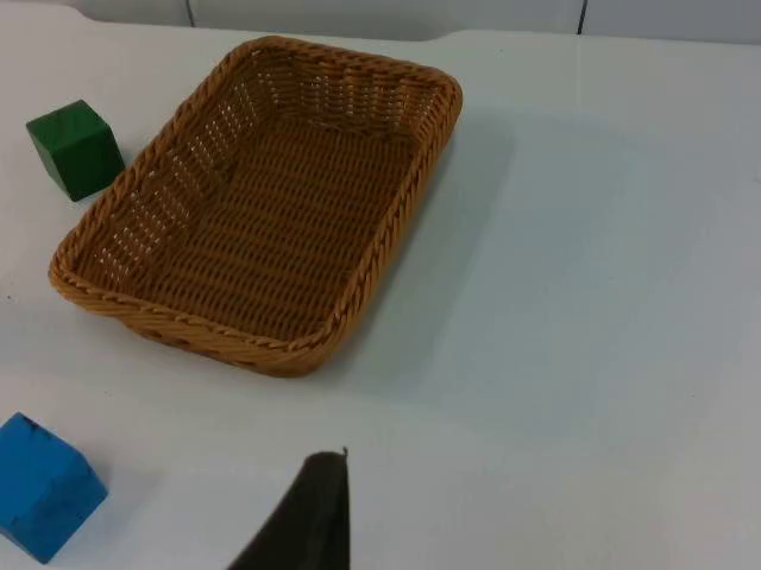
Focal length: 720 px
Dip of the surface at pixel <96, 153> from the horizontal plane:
90 degrees
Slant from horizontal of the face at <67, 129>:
1 degree
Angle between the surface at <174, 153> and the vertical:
17 degrees
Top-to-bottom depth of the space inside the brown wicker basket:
5.5 cm
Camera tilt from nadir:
41 degrees
